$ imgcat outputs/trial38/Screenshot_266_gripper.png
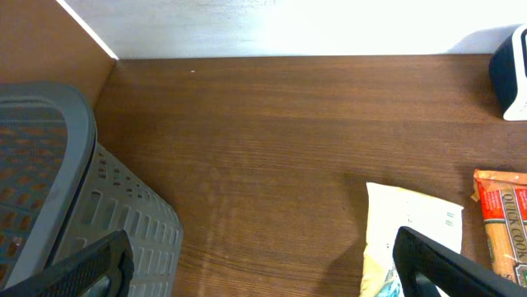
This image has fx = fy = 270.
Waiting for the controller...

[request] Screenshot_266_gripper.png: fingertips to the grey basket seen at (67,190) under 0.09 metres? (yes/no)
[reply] No
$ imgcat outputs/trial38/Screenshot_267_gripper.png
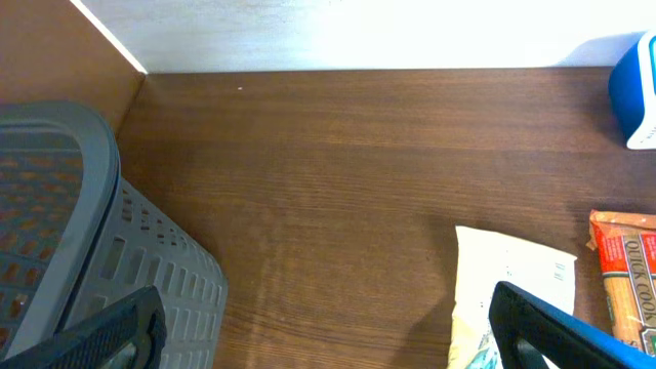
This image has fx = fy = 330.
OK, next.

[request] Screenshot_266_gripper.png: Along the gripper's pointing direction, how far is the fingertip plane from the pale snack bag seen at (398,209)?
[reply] Approx. 0.210 metres
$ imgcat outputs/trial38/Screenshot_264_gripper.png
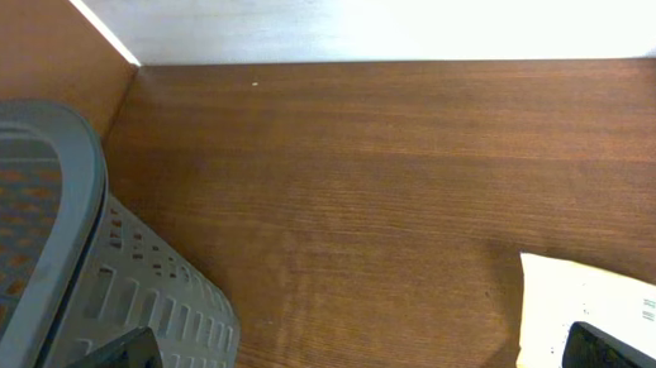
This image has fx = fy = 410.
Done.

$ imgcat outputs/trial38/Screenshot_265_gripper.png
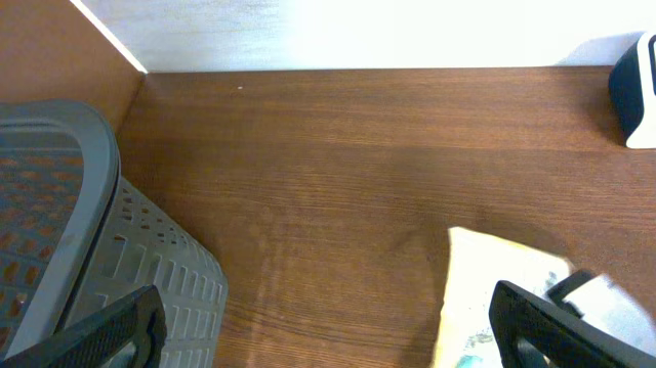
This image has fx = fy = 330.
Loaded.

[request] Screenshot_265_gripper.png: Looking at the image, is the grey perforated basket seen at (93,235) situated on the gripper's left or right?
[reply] Left
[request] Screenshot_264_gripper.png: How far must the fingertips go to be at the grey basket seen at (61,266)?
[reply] Approx. 0.148 metres
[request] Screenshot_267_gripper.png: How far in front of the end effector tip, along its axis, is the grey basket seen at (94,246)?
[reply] Approx. 0.067 metres
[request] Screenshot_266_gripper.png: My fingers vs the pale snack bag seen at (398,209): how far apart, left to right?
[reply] Right: 0.177 metres
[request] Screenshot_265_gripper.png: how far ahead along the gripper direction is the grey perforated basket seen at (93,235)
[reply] Approx. 0.074 metres
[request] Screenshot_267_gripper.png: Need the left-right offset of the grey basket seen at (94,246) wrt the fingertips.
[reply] Left: 0.120 metres
